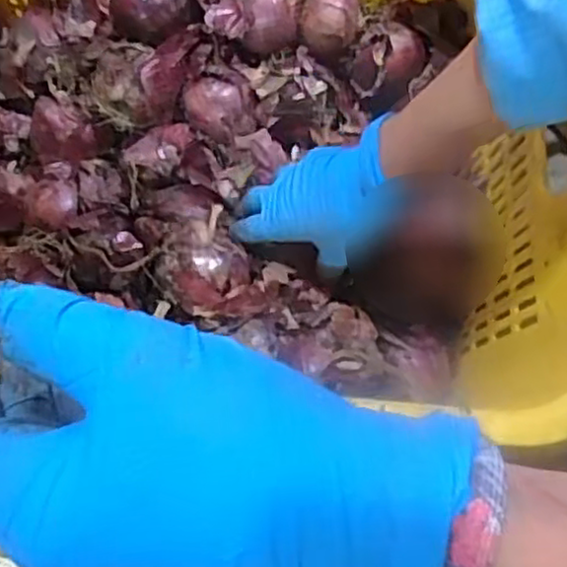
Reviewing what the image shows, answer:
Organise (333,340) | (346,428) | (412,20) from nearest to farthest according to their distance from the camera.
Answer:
(346,428) → (333,340) → (412,20)

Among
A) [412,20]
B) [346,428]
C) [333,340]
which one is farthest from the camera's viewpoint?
[412,20]

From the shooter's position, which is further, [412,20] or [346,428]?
[412,20]

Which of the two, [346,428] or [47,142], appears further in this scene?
[47,142]

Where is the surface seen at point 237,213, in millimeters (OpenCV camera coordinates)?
(-41, -62, 594)

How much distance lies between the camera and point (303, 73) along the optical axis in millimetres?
626

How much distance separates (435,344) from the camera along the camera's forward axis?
23.52 inches

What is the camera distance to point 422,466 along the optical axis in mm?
167

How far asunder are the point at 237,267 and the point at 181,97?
0.18 metres

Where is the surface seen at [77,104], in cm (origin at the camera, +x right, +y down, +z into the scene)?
(-18.1, -15.8, 58.9)

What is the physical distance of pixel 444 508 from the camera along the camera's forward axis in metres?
0.16

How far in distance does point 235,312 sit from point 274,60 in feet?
0.81

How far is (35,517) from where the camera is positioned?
0.16 m

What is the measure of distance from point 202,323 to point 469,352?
22.3 centimetres

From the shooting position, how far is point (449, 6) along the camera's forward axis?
2.105ft

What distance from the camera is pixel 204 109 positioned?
0.60m

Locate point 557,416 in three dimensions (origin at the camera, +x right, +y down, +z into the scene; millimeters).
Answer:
(150, 71, 407)

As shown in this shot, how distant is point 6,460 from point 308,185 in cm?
38.2

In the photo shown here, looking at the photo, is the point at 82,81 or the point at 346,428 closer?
the point at 346,428

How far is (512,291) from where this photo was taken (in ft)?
1.74

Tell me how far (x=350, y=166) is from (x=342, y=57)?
0.19 metres

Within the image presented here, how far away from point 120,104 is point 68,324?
1.441ft

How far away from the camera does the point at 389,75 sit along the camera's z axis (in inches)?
25.22
